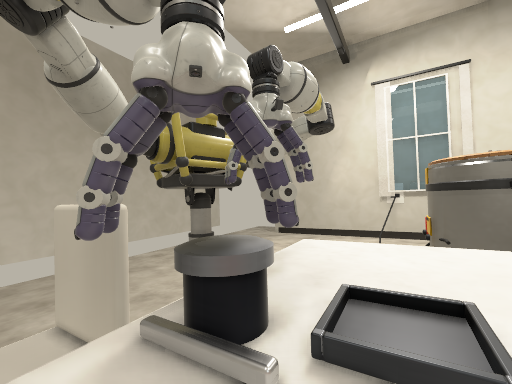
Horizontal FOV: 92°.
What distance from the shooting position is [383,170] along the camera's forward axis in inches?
195.97

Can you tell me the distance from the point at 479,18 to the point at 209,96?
6.317 m

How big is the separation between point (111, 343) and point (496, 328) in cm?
45.5

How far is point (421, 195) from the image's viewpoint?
470.2cm

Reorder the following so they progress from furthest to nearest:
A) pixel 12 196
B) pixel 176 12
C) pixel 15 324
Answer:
pixel 12 196
pixel 15 324
pixel 176 12

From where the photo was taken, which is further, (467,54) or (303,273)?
(467,54)

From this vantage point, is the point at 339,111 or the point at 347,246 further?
the point at 339,111

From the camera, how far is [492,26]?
4.197m

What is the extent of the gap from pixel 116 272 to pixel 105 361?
47.4 centimetres

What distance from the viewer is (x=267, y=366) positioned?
20.8 centimetres

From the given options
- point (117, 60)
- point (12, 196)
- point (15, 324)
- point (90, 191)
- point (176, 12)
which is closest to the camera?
point (90, 191)

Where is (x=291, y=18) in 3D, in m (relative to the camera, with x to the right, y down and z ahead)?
(0.653, -3.191, 4.508)

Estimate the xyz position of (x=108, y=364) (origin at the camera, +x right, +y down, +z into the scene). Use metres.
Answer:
(-0.150, 0.175, 0.249)

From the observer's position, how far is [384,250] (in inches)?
27.82

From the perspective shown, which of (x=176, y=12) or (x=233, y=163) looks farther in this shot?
(x=233, y=163)

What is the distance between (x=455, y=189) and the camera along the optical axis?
211.3cm

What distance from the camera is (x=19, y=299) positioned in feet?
7.773

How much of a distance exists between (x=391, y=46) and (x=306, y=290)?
6.112m

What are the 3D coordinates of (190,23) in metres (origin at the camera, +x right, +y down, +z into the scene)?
(-0.078, -0.201, 0.293)

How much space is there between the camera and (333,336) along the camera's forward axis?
0.790 ft

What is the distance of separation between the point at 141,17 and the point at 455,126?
5.626 m

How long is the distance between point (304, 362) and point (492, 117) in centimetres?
580.4

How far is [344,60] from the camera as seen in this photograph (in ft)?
17.330
